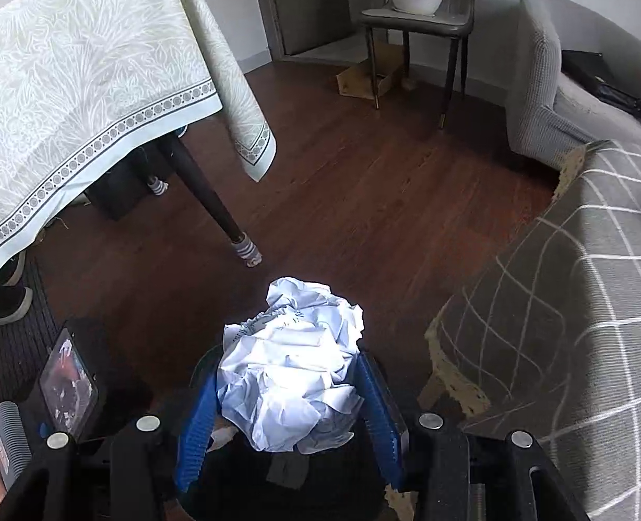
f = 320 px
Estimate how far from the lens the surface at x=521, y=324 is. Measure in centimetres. 15.8 cm
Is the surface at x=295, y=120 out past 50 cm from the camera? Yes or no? yes
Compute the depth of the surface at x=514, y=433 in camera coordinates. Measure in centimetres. 6.6 cm
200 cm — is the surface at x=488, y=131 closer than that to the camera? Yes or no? yes
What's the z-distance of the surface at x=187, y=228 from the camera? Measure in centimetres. 89.7 cm
